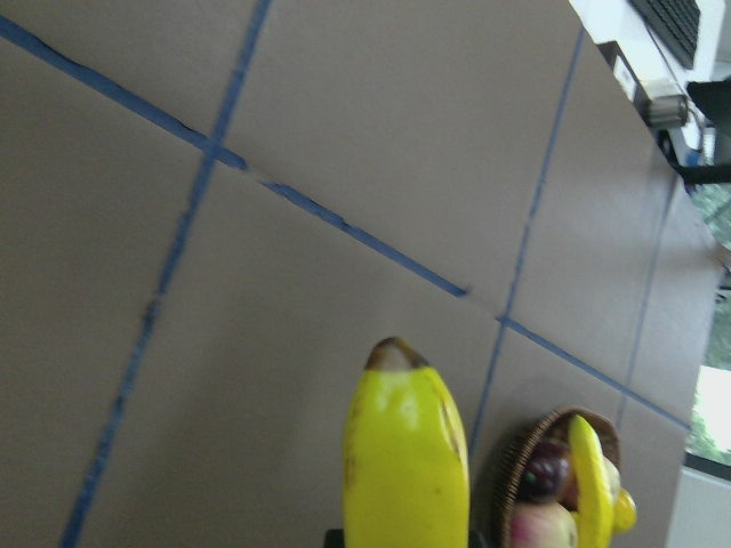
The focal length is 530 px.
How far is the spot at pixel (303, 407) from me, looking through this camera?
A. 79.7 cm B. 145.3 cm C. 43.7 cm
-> C
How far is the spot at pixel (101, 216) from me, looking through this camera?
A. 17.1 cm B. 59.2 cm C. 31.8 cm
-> C
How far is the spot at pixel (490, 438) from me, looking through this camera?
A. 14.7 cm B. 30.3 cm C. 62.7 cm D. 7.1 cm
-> C
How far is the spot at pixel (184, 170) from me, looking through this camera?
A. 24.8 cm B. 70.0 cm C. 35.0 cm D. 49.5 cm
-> C
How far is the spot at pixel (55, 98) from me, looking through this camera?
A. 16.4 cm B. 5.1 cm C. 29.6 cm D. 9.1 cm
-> C
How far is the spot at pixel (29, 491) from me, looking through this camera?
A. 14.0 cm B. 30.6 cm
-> B
